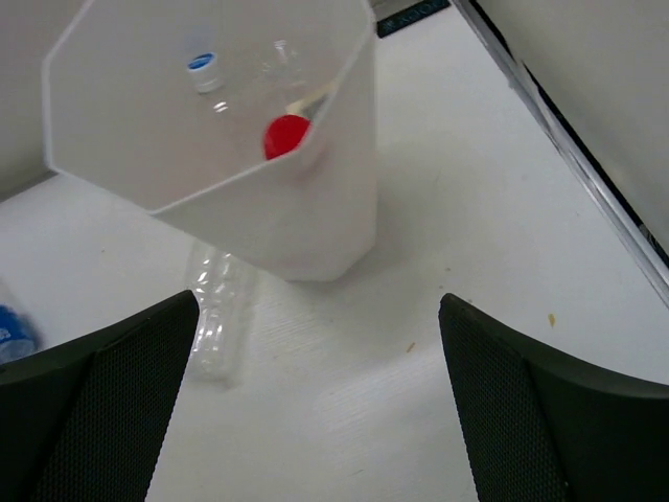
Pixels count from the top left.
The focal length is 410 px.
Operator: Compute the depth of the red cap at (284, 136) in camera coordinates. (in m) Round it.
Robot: Approx. 0.23 meters
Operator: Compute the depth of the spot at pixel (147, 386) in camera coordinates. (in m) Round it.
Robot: Approx. 0.11 meters
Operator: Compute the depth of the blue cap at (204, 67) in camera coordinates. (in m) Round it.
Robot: Approx. 0.35 meters
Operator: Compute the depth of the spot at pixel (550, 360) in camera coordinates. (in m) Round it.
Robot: Approx. 0.09 meters
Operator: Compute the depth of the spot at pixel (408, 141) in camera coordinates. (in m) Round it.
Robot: Approx. 0.52 meters
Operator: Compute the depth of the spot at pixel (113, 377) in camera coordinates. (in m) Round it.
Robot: Approx. 0.10 meters
